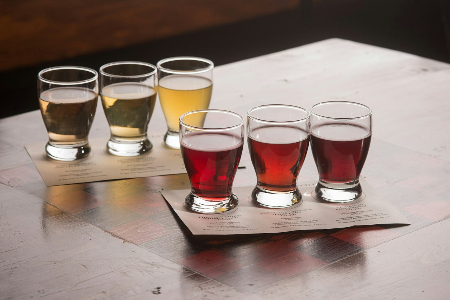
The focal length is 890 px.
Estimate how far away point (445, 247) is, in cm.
77.7
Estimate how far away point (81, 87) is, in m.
0.956
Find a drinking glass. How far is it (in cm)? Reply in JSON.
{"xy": [211, 158], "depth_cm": 82.2}
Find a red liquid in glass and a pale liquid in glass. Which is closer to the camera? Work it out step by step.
Red liquid in glass: at (211, 163), depth ≈ 82.3 cm
Pale liquid in glass: at (68, 114), depth ≈ 95.0 cm
Comparison: 82.3 < 95.0
Answer: red liquid in glass
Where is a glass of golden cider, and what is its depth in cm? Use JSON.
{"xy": [129, 105], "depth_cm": 97.8}
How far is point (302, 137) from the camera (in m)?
0.843
